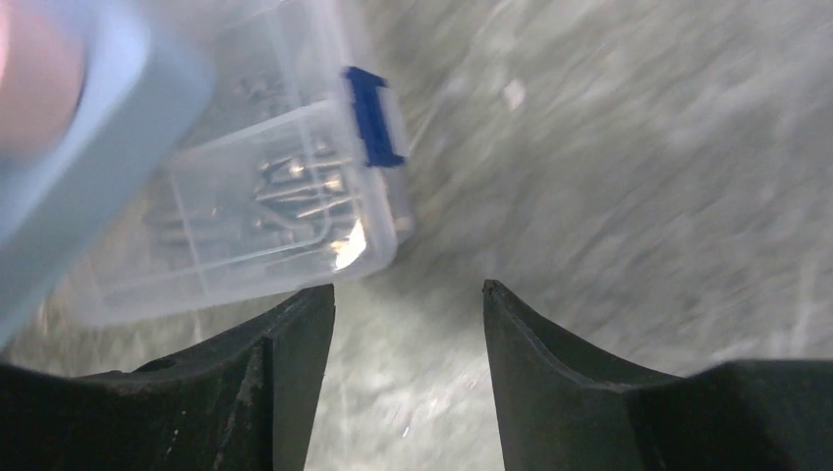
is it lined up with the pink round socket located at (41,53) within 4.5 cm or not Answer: no
